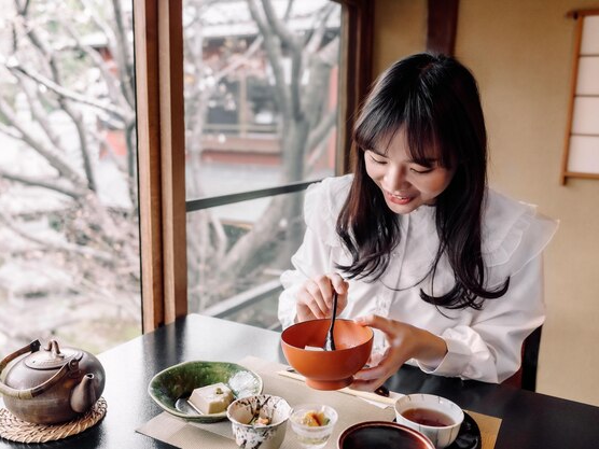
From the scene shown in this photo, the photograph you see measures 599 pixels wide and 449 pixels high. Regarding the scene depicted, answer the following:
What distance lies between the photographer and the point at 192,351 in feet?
4.60

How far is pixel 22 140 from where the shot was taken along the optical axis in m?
2.05

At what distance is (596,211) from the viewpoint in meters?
2.73

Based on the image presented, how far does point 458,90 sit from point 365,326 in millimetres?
595

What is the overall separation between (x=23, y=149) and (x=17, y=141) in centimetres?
4

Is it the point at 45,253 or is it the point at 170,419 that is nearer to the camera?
the point at 170,419

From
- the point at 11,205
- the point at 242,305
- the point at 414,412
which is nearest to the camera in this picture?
the point at 414,412

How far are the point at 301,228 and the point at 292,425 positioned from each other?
2.74 m

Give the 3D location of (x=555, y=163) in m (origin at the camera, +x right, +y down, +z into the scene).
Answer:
(1.35, -0.32, 2.81)

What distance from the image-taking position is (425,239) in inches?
61.2

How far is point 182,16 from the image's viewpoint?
5.58 ft

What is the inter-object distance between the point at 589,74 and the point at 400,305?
1868mm

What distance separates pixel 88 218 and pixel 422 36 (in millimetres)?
2088

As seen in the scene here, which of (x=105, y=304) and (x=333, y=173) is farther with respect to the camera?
(x=333, y=173)

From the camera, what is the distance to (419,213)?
61.8 inches

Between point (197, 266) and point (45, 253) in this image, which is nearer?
point (45, 253)

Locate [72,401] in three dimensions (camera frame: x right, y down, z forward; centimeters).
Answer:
(-43, 34, 101)

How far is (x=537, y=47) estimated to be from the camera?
2786mm

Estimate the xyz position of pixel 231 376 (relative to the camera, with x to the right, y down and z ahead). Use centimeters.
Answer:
(-15, 34, 120)

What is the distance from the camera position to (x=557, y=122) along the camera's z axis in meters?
2.78

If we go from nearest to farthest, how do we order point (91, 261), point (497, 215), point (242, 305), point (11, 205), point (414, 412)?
point (414, 412) → point (497, 215) → point (11, 205) → point (91, 261) → point (242, 305)

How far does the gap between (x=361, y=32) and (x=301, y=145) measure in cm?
90

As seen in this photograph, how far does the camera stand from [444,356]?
4.17ft
